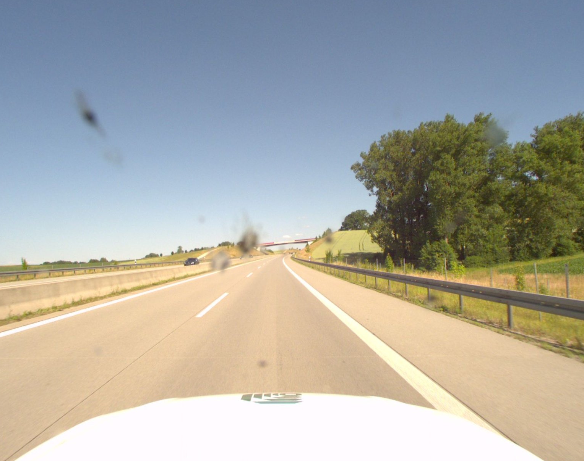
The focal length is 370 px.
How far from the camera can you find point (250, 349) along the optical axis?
19.3 ft

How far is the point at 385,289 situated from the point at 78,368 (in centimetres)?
1231

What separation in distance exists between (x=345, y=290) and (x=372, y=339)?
9477 mm

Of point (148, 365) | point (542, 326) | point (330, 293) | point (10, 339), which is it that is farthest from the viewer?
point (330, 293)

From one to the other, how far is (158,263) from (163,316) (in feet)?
177

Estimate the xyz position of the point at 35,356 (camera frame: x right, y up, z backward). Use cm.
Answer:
(-402, -195, -542)

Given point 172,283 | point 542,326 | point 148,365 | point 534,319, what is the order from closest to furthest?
point 148,365
point 542,326
point 534,319
point 172,283

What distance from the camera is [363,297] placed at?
1325cm

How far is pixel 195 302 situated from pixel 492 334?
27.7 ft

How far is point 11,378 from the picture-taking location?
169 inches

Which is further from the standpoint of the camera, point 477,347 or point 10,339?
point 10,339

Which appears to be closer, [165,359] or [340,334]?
[165,359]

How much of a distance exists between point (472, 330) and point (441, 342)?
1.49 meters

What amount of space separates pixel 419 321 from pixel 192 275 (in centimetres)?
2273

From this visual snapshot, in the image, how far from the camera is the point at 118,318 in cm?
886

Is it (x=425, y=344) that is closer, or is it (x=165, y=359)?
(x=165, y=359)

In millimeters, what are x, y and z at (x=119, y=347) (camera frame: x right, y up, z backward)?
(-2905, -1946, -5920)

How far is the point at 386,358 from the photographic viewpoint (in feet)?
17.8

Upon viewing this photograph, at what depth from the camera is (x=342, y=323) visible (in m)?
8.31

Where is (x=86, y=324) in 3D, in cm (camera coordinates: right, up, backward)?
(-477, -215, -815)

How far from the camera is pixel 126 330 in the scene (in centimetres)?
737

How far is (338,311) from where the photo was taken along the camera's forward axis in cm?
996

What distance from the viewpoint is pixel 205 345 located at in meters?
6.12
